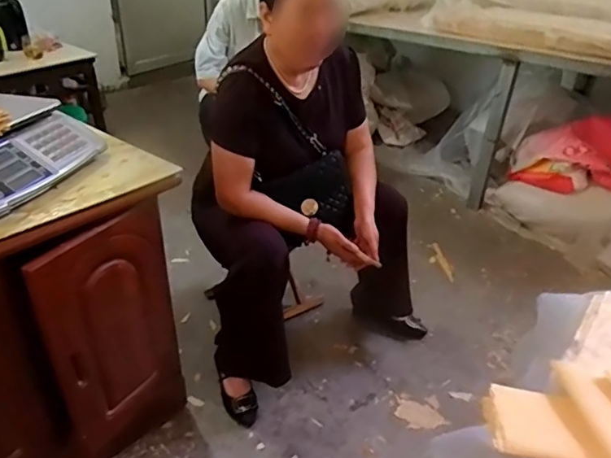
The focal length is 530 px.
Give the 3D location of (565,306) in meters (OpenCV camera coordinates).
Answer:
(0.601, 0.182, 1.280)

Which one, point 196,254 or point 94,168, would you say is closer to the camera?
point 94,168

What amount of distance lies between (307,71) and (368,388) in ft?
2.811

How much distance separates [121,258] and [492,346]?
44.53 inches

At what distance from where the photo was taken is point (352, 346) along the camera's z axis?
160.8 centimetres

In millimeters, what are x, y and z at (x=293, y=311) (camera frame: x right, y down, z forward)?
(-43, 272, 1722)

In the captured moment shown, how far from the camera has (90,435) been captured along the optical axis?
3.561ft

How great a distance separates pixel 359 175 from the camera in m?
1.406

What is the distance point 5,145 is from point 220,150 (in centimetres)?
48.2

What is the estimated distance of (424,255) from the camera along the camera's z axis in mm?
2039

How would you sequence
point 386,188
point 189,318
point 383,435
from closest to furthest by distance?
point 383,435, point 386,188, point 189,318

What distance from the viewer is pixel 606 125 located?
2162 millimetres

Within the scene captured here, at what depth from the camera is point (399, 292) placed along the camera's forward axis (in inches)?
62.43

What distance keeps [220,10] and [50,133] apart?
1243mm

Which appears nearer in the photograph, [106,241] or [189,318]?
[106,241]

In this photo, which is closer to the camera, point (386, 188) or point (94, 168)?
point (94, 168)

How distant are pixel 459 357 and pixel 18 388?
1.175m

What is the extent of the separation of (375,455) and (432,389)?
28.3cm

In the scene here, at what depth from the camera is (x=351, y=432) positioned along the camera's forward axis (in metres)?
1.349

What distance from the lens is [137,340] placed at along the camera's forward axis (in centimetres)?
117.2

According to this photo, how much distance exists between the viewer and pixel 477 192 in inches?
91.94

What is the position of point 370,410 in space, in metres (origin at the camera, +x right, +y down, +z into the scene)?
(0.171, 0.486, 1.416)

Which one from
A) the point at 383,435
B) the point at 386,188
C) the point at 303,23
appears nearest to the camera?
the point at 303,23
